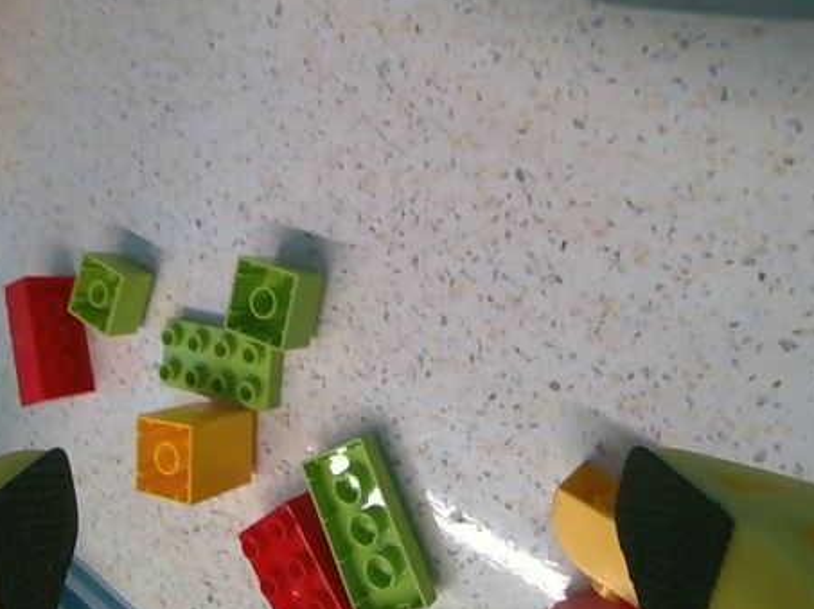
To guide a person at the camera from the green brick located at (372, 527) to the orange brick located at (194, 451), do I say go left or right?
Left.
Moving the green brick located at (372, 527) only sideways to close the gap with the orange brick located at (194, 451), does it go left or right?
Left.
